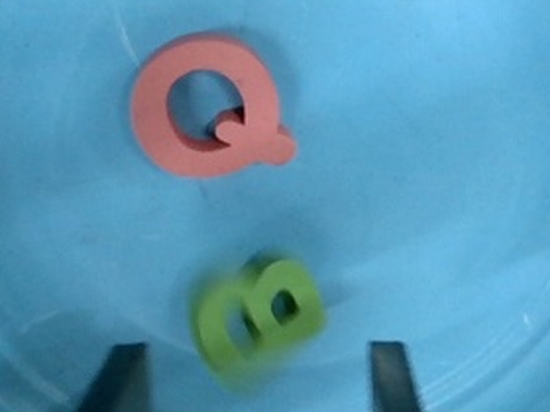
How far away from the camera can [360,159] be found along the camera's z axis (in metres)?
0.18

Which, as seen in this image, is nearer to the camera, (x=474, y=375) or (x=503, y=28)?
(x=503, y=28)

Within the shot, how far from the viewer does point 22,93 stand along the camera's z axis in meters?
0.17

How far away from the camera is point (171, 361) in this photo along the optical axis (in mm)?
198

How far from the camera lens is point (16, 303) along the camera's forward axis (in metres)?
0.18

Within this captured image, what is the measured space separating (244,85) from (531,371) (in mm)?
108

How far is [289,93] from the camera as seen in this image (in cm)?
17.4

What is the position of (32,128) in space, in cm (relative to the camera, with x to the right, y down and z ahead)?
(-5.4, -1.8, 17.1)

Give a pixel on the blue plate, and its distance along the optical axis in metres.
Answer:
(519, 22), 0.172 metres

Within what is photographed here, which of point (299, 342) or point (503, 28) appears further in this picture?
point (299, 342)

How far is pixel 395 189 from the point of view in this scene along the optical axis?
0.19 meters

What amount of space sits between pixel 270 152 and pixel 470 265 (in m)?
0.06

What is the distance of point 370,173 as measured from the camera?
0.18 m

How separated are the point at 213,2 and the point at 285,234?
0.194 feet

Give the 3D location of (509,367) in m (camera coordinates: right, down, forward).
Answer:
(0.062, 0.042, 0.205)

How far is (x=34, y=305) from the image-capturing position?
0.614ft

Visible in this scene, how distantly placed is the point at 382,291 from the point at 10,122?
98 millimetres
